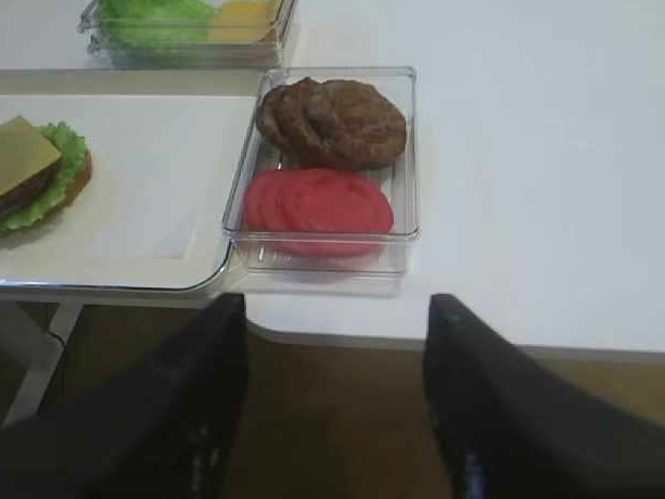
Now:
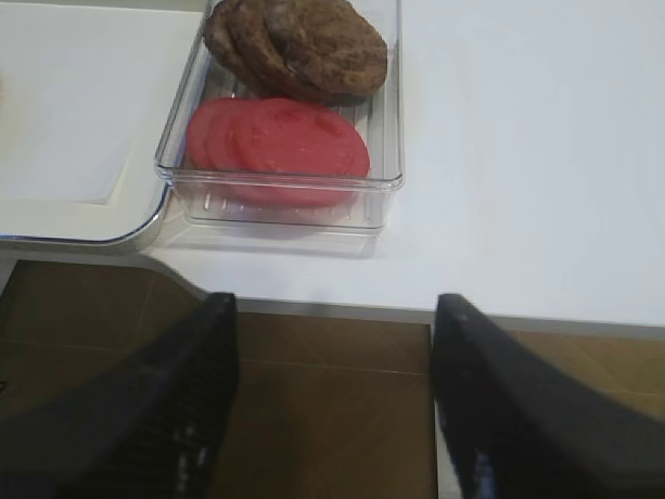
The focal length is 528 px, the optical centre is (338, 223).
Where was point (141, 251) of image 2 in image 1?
[210, 295]
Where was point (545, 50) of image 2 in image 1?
[545, 114]
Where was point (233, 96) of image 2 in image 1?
[280, 166]
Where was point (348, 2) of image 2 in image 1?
[372, 86]
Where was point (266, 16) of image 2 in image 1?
[305, 104]
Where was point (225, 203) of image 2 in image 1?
[275, 255]
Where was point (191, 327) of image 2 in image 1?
on the gripper
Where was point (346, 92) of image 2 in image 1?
[372, 161]
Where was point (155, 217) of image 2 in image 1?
[222, 268]
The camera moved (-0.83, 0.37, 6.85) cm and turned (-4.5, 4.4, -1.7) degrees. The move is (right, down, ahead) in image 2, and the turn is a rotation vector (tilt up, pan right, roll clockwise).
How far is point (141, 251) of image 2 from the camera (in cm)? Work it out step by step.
Match in image 1: (210, 295)
Lens distortion: small
Without the rotation = (210, 295) rotated by (4.5, -4.4, 1.7) degrees = (166, 250)
Parallax in x = 166 − 141 = 25 px
Pixels from centre = 166 − 338 = -172 px
Depth = (focal length × move right − pixels from centre × move ahead) ÷ parallax = (528 × (-0.83) − (-172) × 6.85) ÷ 25 = (-438.24 − (-1178.2)) ÷ 25 = 739.96 ÷ 25 = 29.6 cm
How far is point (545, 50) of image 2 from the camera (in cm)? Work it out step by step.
Match in image 1: (545, 114)
Lens distortion: small
Without the rotation = (545, 114) rotated by (4.5, -4.4, 1.7) degrees = (507, 79)
Parallax in x = 507 − 545 = -38 px
Pixels from centre = 507 − 338 = 169 px
Depth = (focal length × move right − pixels from centre × move ahead) ÷ parallax = (528 × (-0.83) − 169 × 6.85) ÷ (-38) = (-438.24 − 1157.65) ÷ (-38) = -1595.89 ÷ (-38) = 42.0 cm
